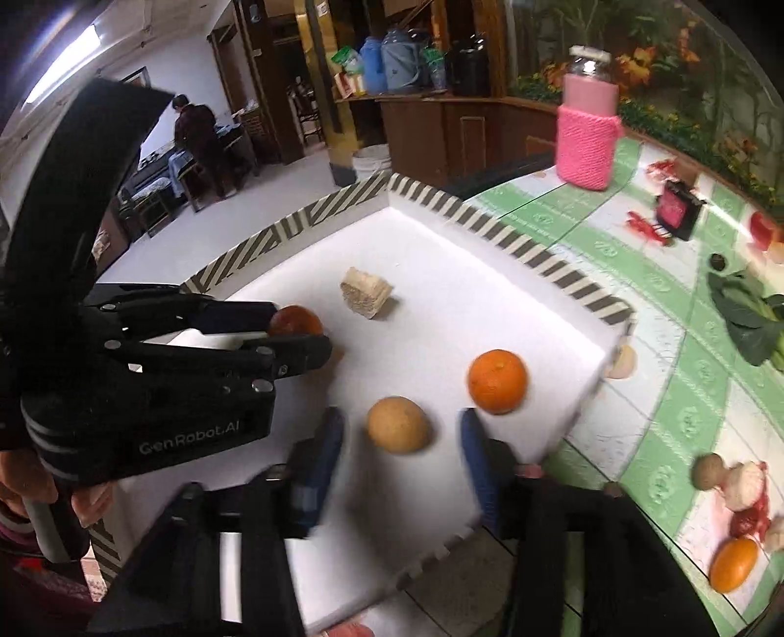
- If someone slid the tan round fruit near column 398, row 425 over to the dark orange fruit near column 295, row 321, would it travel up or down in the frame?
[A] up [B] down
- A
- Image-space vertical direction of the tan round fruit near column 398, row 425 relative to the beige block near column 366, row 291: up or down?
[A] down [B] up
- A
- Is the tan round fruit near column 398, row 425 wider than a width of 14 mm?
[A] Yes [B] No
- A
